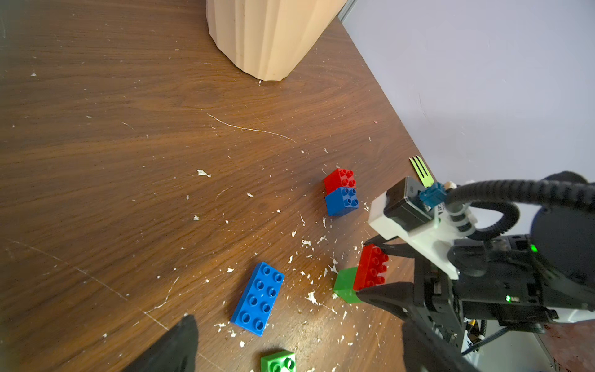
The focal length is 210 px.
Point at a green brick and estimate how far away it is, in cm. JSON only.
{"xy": [345, 278], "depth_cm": 28.9}
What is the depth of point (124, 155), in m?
0.214
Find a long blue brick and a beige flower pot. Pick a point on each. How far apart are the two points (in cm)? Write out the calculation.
Long blue brick: at (261, 292), depth ≈ 22.3 cm
Beige flower pot: at (265, 34), depth ≈ 28.3 cm
Offset in the image plane ≈ 30.2 cm
Depth offset = 28.3 − 22.3 = 6.0 cm
Total distance = √(offset in the image plane² + depth offset²) = √(30.2² + 6.0²) = 30.8 cm
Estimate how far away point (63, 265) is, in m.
0.165
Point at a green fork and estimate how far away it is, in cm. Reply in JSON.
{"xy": [418, 163], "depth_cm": 59.3}
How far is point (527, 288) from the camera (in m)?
0.167
